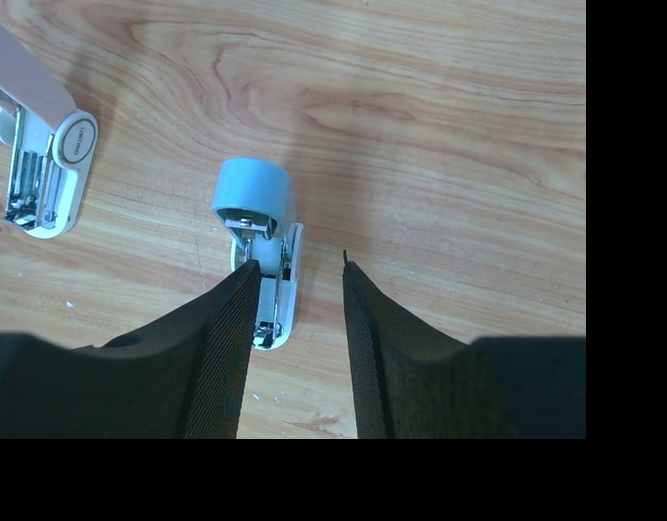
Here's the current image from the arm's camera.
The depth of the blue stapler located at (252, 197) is 110 millimeters.
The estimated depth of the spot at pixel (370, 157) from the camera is 172 millimeters.
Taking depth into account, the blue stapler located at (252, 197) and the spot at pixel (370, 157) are 80 millimeters apart.
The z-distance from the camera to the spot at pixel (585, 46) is 152 millimeters.
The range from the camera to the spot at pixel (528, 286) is 176 millimeters.
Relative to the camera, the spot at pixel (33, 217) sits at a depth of 181 millimeters.
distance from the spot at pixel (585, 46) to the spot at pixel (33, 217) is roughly 247 millimeters
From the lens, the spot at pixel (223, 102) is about 175 millimeters away.
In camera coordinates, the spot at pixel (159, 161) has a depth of 185 millimeters.
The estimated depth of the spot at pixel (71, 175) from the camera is 181 millimeters.
